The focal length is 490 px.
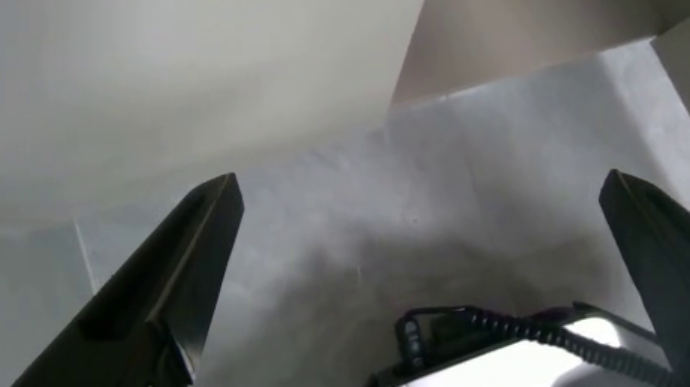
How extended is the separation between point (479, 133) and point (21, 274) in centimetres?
59.5

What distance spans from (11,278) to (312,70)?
1.334 feet

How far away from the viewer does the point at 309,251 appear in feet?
2.24

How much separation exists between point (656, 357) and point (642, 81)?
18.32 inches

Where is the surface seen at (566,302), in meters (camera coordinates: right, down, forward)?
(0.324, 0.160, 0.682)

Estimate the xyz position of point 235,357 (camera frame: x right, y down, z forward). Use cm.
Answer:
(-14.7, 22.4, 66.9)

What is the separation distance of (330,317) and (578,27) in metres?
0.50

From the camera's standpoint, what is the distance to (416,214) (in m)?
0.69

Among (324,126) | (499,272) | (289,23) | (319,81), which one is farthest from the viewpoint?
(499,272)

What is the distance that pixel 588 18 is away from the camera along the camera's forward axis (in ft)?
1.99

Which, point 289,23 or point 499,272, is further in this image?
point 499,272

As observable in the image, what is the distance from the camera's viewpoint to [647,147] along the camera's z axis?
2.323 feet

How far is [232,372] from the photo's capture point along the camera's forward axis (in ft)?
2.19

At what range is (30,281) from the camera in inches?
22.07

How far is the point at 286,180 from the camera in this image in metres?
0.69

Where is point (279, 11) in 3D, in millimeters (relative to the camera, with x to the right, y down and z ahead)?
(-34, -95, 263)

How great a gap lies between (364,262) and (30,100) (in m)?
0.47

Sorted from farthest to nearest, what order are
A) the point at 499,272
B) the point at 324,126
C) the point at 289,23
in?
the point at 499,272 > the point at 324,126 > the point at 289,23

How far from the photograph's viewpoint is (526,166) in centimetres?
70.3

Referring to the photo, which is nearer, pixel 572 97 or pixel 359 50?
pixel 359 50

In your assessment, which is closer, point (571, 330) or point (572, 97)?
point (571, 330)

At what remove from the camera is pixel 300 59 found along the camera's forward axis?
333 mm

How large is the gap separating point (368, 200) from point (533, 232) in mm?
245
